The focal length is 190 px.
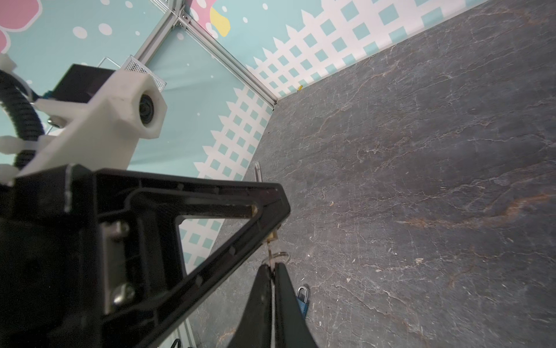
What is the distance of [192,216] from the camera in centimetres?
11.2

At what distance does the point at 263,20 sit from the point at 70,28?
1.618 ft

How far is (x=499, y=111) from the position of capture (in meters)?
0.220

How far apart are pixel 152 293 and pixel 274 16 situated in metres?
0.604

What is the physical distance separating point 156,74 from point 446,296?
2.526 feet

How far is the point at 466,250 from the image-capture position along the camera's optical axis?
0.192 metres

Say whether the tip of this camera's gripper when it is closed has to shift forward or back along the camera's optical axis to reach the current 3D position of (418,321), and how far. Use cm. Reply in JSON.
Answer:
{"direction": "forward", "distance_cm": 10.1}

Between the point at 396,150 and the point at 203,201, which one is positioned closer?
the point at 203,201

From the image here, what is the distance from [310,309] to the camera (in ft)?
0.929

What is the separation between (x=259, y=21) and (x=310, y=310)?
63.7cm

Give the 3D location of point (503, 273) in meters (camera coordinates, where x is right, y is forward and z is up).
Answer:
(0.200, 0.169, -0.087)

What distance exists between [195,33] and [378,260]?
0.763m

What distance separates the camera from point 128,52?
558 millimetres

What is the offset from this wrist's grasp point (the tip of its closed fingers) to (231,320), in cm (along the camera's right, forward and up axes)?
(-8.5, 30.3, -24.4)

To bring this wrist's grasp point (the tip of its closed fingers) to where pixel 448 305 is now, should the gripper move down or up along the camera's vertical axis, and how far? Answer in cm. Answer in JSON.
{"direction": "down", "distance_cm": 7.3}

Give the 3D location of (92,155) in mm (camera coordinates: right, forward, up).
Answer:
(-94, 101, 5)

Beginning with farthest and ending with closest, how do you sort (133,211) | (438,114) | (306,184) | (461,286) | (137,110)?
(306,184) → (438,114) → (461,286) → (137,110) → (133,211)

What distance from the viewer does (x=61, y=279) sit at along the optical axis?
0.200ft

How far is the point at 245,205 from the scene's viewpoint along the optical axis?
0.100m

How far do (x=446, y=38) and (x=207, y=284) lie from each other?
1.489 feet

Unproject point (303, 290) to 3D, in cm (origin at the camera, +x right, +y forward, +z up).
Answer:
(4.8, 30.6, -18.1)

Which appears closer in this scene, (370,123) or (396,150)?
(396,150)

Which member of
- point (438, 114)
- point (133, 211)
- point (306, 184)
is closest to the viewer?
point (133, 211)

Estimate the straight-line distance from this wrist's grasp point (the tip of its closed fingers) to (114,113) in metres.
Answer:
0.119

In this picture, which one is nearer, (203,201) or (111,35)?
(203,201)

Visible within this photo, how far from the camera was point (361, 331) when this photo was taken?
0.741ft

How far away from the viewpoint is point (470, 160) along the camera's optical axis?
221 mm
